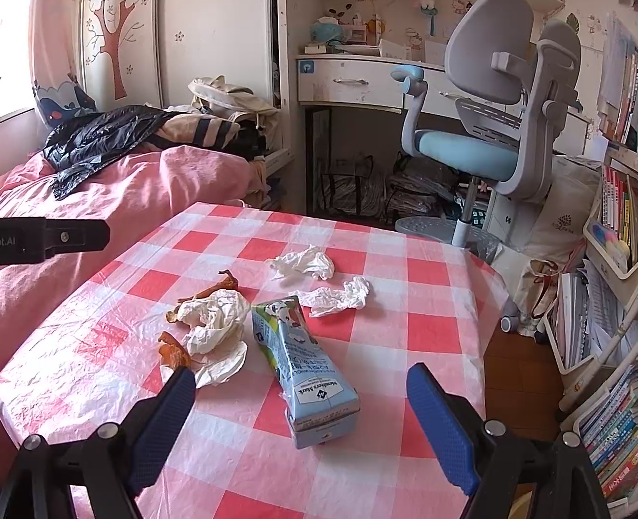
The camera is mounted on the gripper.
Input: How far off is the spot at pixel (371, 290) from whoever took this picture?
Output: About 33.7cm
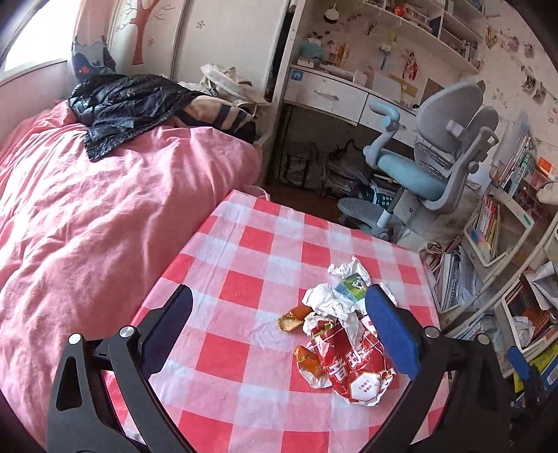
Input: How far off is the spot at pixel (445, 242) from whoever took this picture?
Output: About 80.9cm
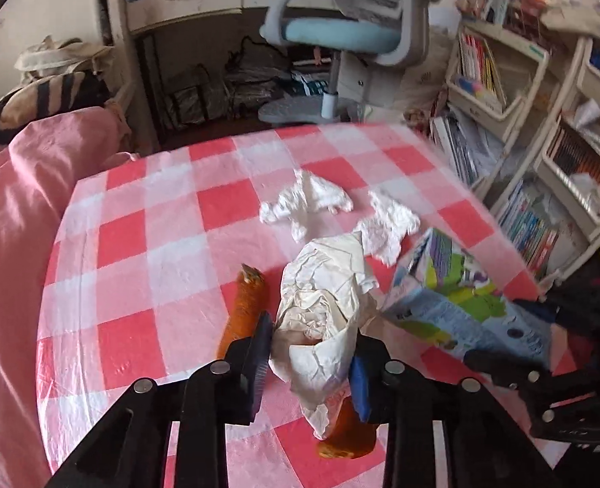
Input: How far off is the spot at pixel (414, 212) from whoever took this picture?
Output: About 24.1cm
